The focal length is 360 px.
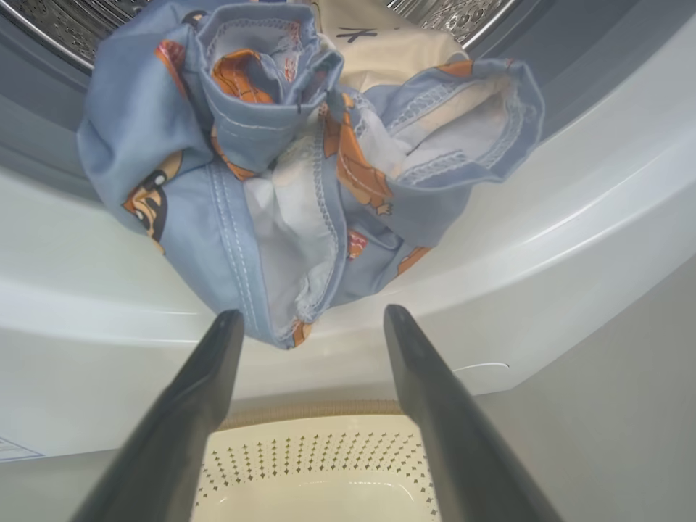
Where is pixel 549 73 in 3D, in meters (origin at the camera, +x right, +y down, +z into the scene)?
(0.090, -0.084, 0.158)

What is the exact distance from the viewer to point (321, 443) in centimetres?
29.6

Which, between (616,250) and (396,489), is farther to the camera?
(396,489)

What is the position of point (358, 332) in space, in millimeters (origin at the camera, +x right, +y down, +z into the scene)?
(6, 44, 224)

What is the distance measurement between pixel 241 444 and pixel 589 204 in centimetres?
28.5

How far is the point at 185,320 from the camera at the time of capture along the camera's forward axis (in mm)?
181

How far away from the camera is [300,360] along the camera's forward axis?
234mm

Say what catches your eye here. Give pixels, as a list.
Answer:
- hanging clothes [295, 145]

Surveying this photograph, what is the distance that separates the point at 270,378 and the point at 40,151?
18.7 centimetres

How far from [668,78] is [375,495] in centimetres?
35.4

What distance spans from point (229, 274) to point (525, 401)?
0.462m

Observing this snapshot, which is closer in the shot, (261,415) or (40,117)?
(40,117)

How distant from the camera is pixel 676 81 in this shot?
14.5cm

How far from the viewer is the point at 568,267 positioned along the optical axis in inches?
8.29

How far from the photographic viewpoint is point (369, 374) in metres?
0.266

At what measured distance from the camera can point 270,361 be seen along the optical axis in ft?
0.751

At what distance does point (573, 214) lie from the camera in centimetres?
18.8

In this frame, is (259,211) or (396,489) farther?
(396,489)
